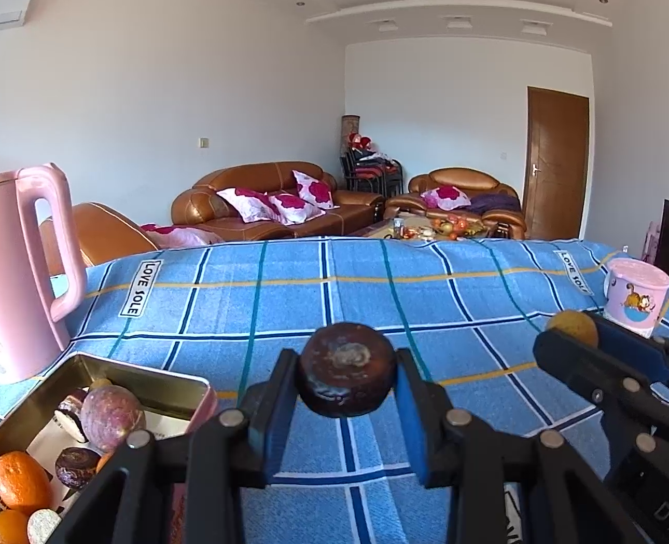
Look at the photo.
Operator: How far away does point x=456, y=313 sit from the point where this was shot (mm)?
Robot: 337 millimeters.
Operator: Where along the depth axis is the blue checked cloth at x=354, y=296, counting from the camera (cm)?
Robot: 35.2 centimeters.
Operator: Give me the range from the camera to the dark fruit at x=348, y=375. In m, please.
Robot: 0.103 meters.
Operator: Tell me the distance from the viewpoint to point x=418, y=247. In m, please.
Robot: 0.426 meters.
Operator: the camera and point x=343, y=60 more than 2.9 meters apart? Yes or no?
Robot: Yes.
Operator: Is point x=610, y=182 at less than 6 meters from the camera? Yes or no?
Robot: Yes.
